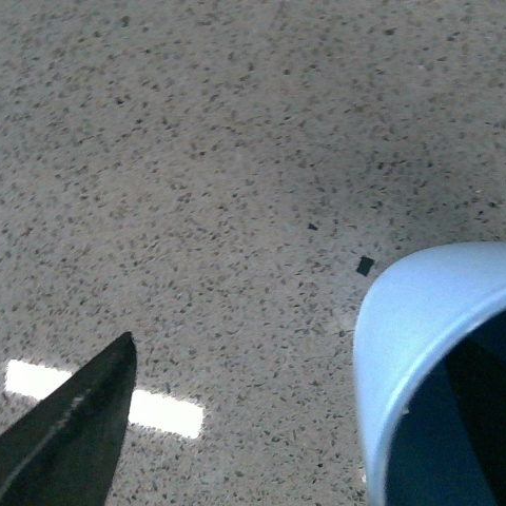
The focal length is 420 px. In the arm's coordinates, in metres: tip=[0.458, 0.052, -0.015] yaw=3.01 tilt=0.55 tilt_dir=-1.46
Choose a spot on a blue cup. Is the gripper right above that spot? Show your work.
Blue cup: at (406, 328)
Going straight down, the gripper lands at: (291, 314)
Error right in the image: about 0.024 m
Error up in the image: about 0.008 m, ignoring height (the point only appears below the landing spot because of the viewpoint)
Image right, in the arm's axes = (cos(yaw), sin(yaw)) = (cos(3.01), sin(3.01)) = (-0.991, 0.131)
Image up, in the arm's axes = (-sin(yaw), cos(yaw)) = (-0.131, -0.991)
Move = error right * image right + error up * image up = 0.024 * (-0.991, 0.131) + 0.008 * (-0.131, -0.991) = (-0.025, -0.005) m
New position = tip + move = (0.458, 0.052) + (-0.025, -0.005) = (0.433, 0.047) m
Distance to move = sqrt((-0.025)^2 + (-0.005)^2) = 0.025 m
Lined up (within 0.02 m)? 0.025 >= 0.02, so no
